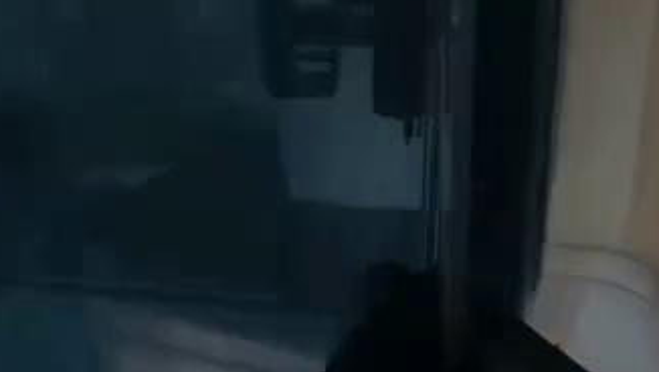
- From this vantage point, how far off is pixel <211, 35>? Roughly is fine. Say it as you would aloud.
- twenty-two centimetres
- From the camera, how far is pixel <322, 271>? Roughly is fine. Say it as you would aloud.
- twenty-three centimetres
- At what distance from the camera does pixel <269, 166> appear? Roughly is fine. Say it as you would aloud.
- twenty-three centimetres
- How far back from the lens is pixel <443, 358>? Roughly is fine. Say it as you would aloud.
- eight centimetres
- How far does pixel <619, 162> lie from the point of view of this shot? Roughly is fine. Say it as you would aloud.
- twenty-two centimetres
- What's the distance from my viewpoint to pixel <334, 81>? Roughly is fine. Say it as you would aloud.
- twenty-two centimetres
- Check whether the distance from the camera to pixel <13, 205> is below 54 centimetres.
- yes
